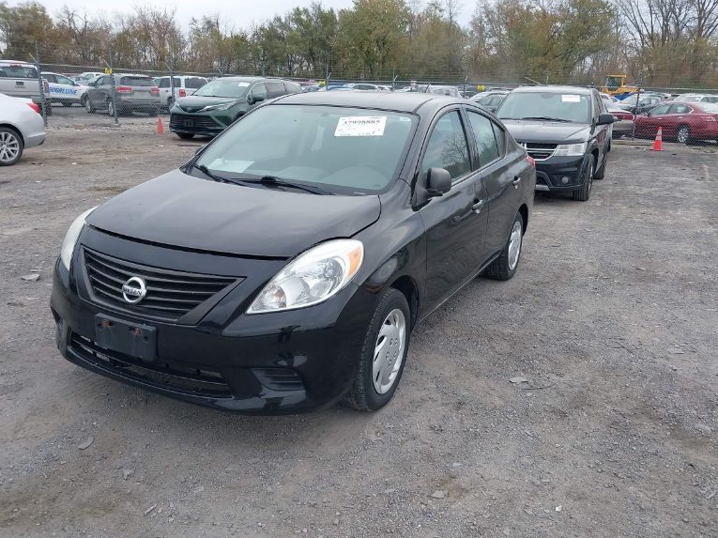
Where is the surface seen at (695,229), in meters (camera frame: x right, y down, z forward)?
(4.41, -0.52, 8.58)

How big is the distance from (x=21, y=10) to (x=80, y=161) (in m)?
49.7

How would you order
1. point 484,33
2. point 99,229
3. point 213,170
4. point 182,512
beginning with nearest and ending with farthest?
point 182,512
point 99,229
point 213,170
point 484,33

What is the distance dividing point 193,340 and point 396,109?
231cm

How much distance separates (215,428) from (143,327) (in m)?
0.76

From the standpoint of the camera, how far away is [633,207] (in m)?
10.1

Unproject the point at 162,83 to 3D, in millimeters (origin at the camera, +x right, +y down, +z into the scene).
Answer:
(-8339, -7899, 27859)

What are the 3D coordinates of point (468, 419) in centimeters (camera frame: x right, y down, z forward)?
(61, 84, 366)

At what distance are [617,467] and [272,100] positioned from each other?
352cm

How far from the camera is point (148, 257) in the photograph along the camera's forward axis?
10.3 feet

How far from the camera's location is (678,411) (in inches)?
149

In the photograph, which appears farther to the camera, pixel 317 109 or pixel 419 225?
pixel 317 109

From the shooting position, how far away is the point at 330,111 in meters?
4.59

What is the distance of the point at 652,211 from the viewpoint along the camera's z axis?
9.78 m

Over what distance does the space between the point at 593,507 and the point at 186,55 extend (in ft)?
183

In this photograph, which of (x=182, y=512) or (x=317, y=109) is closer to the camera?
(x=182, y=512)

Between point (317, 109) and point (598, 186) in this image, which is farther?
point (598, 186)

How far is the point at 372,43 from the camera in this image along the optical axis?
182 feet

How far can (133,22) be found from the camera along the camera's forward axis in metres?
57.7

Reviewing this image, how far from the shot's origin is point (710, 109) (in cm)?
2101

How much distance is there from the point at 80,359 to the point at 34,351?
1.10 meters

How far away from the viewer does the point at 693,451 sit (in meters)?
3.40

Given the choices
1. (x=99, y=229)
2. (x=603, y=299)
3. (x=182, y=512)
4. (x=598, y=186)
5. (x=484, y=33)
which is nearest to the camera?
(x=182, y=512)
